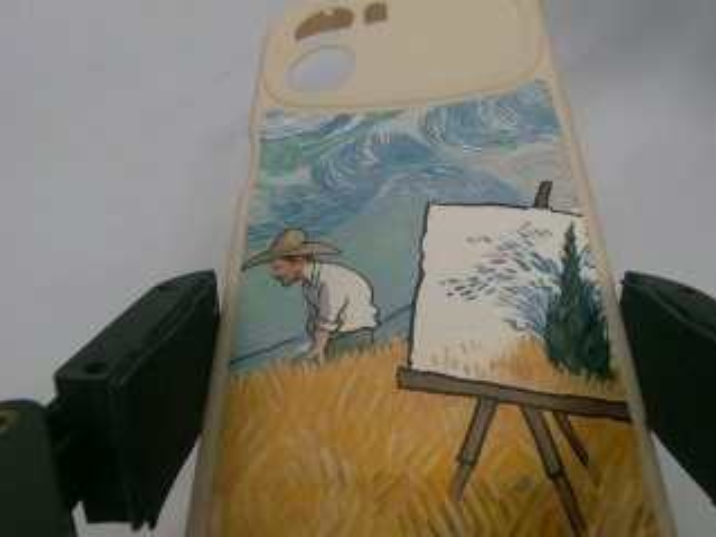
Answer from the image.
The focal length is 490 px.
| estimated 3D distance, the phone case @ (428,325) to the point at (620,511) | 38 mm |
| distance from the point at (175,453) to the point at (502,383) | 51 mm |
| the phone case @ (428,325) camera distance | 81 mm |
